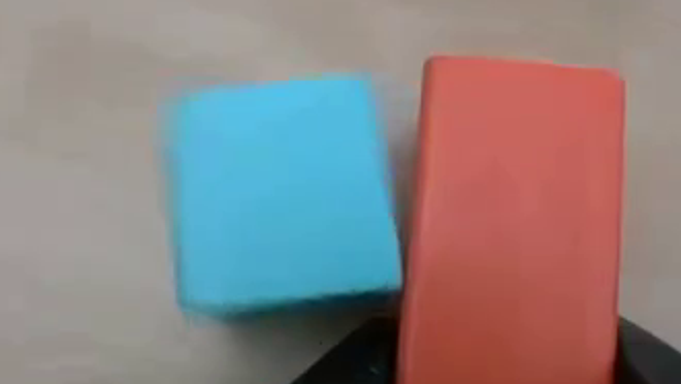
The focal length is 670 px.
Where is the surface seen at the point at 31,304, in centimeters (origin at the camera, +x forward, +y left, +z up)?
(11.6, 5.0, -1.9)

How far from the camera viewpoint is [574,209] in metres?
0.087

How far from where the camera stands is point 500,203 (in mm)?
88

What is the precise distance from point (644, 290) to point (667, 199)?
1.8 cm

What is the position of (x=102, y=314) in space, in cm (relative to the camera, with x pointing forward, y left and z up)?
(11.5, 3.9, -2.0)

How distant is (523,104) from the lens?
0.092m

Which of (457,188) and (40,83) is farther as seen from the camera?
(40,83)

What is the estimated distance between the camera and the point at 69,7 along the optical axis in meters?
0.126

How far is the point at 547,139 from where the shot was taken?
9.0 centimetres

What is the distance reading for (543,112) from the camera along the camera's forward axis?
0.091 metres

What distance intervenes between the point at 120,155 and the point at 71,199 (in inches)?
0.42

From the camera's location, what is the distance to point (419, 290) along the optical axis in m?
0.087

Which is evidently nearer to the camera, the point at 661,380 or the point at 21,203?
the point at 661,380

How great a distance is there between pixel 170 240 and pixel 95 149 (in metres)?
0.020

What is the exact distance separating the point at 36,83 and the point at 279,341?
6.1 cm

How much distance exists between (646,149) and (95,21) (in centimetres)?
10.2

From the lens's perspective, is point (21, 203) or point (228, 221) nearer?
point (228, 221)

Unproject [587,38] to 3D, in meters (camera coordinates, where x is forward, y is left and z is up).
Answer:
(0.123, -0.047, 0.029)

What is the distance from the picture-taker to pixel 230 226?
0.085m

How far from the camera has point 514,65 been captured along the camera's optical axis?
0.093 metres
